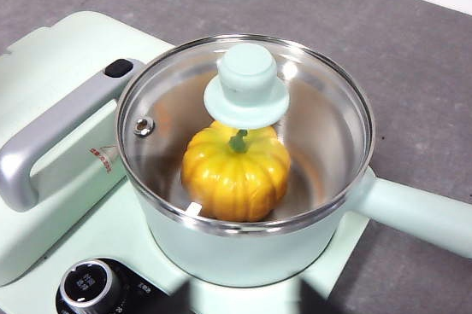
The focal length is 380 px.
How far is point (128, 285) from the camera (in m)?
0.268
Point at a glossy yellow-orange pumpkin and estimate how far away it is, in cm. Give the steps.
Pixel: (234, 171)
Endpoints: (182, 167), (287, 177)
Size in the image = sqrt((287 - 182)**2 + (177 - 167)**2) = 105 px
Physical size ~ 7.5 cm
Distance = focal length * physical size / size in the image = 380 * 7.5 / 105 = 27.1 cm
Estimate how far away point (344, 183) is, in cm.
22.6
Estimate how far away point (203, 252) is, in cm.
23.0
